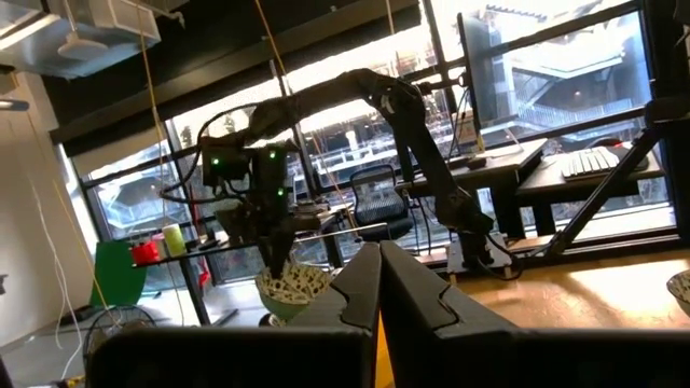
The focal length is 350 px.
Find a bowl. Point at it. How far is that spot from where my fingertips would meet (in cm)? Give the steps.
Where the fingertips would meet: at (380, 258), depth ≈ 11.0 cm
Bowl: at (288, 292), depth ≈ 54.8 cm
Ahead = object depth - fingertip depth = 54.8 - 11.0 = 43.8 cm
Right of the fingertips ≈ -10.4 cm
Down from the fingertips ≈ 13.1 cm
Straight-line distance = sqrt(ahead^2 + right^2 + down^2) = sqrt(43.8^2 + (-10.4)^2 + 13.1^2) = 46.9 cm
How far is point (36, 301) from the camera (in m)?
3.501
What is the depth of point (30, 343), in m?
3.517
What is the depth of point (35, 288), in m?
3.516
